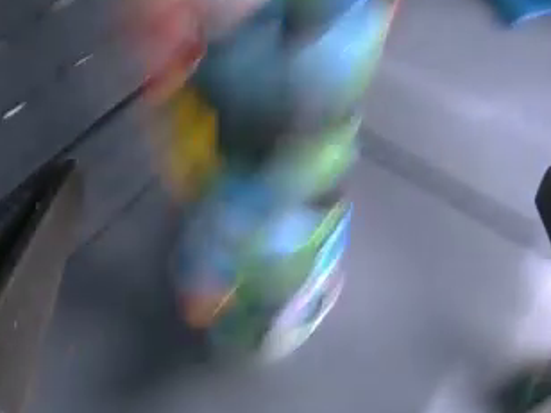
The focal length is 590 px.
how far is point (x=90, y=406) from point (x=36, y=231) in real life
[centimetres] Round it. Number only.
=> 16
Which one's nearer, point (x=410, y=42) or point (x=90, y=406)?
=> point (x=90, y=406)
Does the camera see point (x=36, y=231) from a shorter distance than point (x=144, y=354)?
=> yes
Taking depth into account, what's the distance between point (x=95, y=9) and point (x=144, y=354)? [centimetres] Round it. Number only.
=> 14
How far from the camera would you say point (x=467, y=101) is? [centimetres] Round it. Number only.
=> 33
Point (x=410, y=42) from point (x=417, y=145), distance? [centimetres] Round it. Number only.
=> 8
